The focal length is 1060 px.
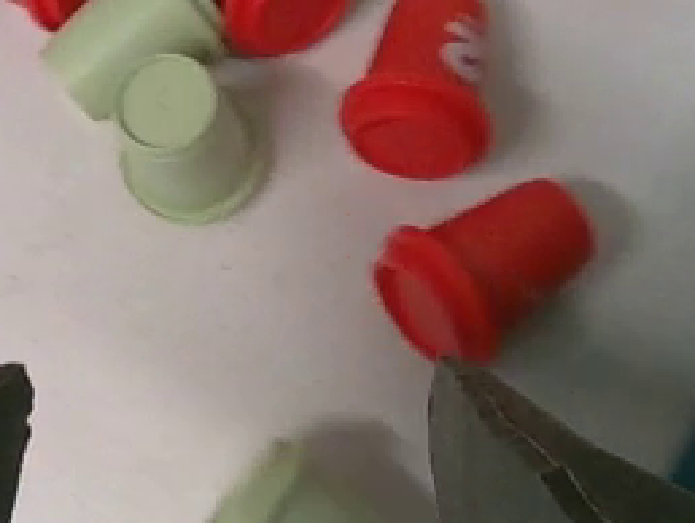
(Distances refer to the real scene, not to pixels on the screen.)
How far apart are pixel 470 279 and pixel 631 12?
100 millimetres

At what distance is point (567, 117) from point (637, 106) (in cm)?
1.8

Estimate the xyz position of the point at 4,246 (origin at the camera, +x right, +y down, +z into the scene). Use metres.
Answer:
(-0.090, -0.004, 0.268)

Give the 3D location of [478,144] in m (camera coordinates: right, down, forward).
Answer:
(0.030, -0.028, 0.254)

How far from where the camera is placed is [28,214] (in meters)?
0.271

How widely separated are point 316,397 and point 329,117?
74mm

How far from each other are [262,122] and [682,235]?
108mm

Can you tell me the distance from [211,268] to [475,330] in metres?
0.071

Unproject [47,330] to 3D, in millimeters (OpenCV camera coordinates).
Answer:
(-76, 17, 262)

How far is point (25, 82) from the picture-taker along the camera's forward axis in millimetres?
283

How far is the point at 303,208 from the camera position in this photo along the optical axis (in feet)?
0.885

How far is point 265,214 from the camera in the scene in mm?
270

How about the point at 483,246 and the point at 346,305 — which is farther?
the point at 346,305

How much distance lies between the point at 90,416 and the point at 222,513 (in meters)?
0.044

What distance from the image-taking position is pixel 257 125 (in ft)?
0.909

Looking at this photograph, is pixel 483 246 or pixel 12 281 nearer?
pixel 483 246

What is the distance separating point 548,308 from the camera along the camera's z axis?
0.262 metres

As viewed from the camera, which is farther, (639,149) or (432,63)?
(639,149)

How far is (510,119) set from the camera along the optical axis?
27.7 cm

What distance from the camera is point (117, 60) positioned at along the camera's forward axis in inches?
10.17

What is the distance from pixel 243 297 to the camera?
26.3 centimetres
